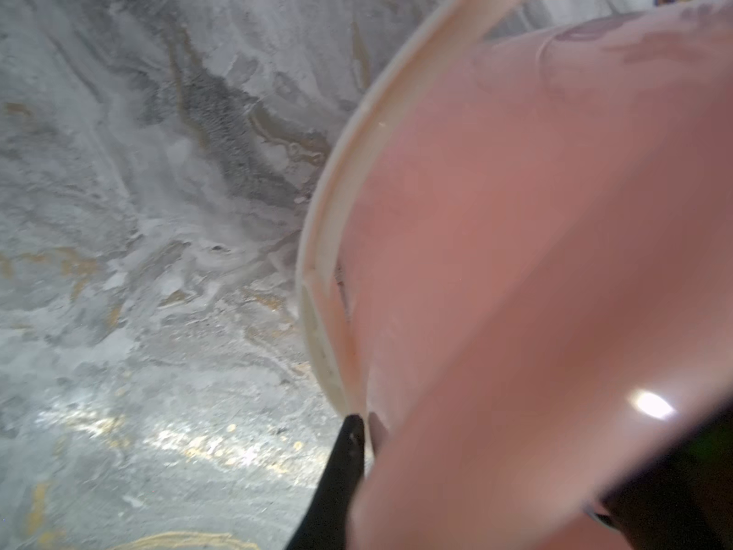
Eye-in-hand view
The z-distance from the camera to pixel (x=160, y=113) is 6.7 in.
The picture puts pixel (x=216, y=348) at a depth of 7.3 in.
As the crow flies, pixel (x=201, y=131) to pixel (x=160, y=113) is 0.8 in.
The camera sees pixel (x=161, y=506) at a depth of 7.0 in.
The estimated distance from pixel (x=161, y=506) to pixel (x=179, y=215) is 5.8 in.
